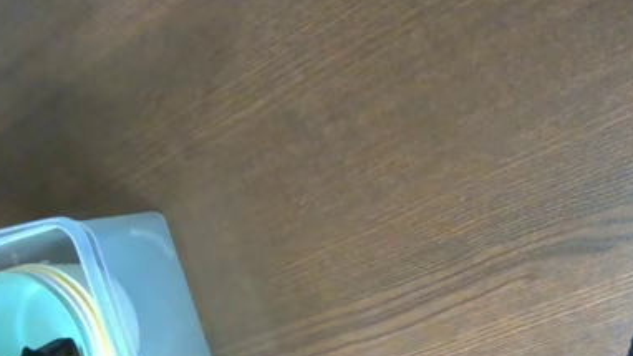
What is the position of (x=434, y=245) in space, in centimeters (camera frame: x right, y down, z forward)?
(7.7, 4.4, 34.3)

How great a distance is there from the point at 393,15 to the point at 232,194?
16.6 cm

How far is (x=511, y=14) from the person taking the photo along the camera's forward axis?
0.31 m

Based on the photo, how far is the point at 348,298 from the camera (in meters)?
0.37

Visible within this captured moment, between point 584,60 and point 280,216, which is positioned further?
point 280,216

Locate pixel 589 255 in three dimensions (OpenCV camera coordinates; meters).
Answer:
(0.163, 0.046, 0.312)

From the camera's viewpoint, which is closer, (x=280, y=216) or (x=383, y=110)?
(x=383, y=110)

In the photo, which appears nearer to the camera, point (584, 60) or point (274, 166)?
point (584, 60)

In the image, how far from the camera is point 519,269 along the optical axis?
0.33m

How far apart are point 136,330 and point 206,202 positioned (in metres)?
0.10

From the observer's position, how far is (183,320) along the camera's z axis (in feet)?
1.27

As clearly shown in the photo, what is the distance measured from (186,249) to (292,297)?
0.294 ft

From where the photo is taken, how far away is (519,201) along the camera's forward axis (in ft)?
1.06

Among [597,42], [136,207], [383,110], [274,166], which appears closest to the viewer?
[597,42]

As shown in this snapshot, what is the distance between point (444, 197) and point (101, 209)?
26.6 centimetres

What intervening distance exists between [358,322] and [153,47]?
0.25 metres

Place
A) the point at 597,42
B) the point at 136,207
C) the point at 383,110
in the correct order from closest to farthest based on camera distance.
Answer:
the point at 597,42 < the point at 383,110 < the point at 136,207

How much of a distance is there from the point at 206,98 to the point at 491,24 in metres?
0.20

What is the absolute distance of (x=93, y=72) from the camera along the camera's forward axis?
42.0 cm

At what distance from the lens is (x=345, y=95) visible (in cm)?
35.3

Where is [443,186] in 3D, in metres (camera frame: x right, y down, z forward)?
(0.081, 0.005, 0.338)

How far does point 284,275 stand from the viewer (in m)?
0.38

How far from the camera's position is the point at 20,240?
0.36 m
